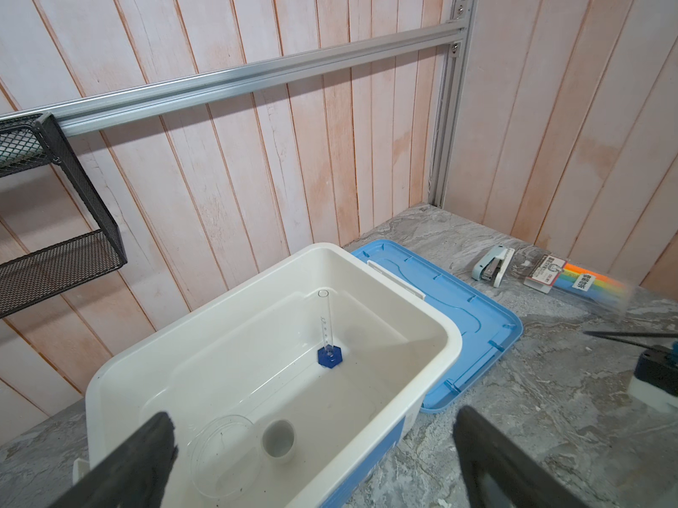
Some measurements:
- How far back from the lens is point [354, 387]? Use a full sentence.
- The camera is separated from point [354, 387] by 427 mm.
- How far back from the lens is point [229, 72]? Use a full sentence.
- The camera is separated from point [229, 72] by 382 mm.
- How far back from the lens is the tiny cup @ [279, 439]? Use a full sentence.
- The camera is separated from the tiny cup @ [279, 439] by 349 mm.
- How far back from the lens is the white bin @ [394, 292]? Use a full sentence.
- The camera is separated from the white bin @ [394, 292] by 336 mm.
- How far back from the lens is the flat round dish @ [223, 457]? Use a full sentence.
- The camera is separated from the flat round dish @ [223, 457] by 359 mm.
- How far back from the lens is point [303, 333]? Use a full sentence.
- The camera is separated from point [303, 333] by 458 mm.
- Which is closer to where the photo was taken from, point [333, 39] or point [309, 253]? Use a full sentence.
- Of point [333, 39] and point [309, 253], the one in front from the camera's view is point [309, 253].
